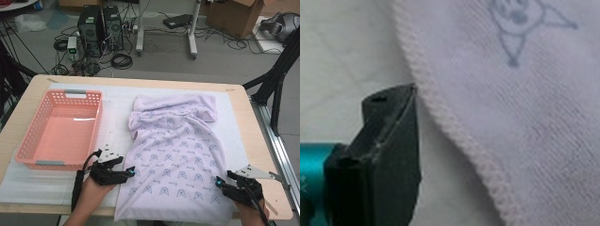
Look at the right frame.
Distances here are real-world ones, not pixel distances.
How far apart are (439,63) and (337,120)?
0.030 m

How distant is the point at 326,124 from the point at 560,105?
0.195 feet

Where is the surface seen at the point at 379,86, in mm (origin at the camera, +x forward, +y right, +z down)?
(127, -19, -7)

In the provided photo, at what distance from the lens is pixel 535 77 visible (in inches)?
4.42

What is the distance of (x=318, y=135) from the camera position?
4.66 inches

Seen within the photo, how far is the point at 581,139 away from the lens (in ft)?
0.400

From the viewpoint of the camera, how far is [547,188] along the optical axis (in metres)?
0.116

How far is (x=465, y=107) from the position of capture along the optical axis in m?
0.109

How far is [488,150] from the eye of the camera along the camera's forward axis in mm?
116

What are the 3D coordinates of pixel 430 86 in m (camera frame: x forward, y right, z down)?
(0.110, -0.004, -0.006)

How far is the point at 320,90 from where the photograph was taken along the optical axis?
125mm

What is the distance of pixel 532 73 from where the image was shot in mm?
113

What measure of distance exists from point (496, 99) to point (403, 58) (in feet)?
0.106

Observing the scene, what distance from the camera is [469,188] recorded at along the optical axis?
0.114 metres

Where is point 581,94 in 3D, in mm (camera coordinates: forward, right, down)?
(110, 32, -4)
